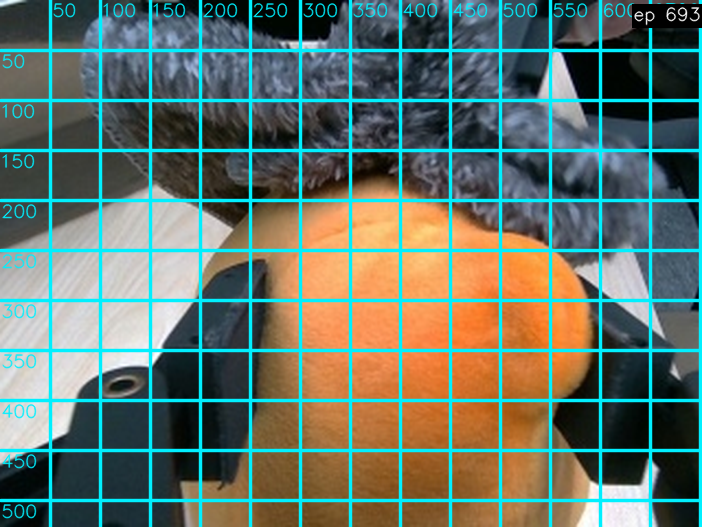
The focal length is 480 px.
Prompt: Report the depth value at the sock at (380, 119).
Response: Around 3.9 inches

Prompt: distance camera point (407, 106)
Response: Around 3.9 inches

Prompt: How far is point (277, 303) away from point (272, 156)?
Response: Around 1.5 inches

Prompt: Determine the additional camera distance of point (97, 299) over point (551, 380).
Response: Around 6.9 inches

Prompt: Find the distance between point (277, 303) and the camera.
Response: Around 3.4 inches

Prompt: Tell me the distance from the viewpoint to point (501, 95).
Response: Around 3.8 inches

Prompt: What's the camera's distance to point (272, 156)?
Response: Around 4.1 inches

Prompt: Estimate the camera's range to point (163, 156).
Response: Around 4.5 inches

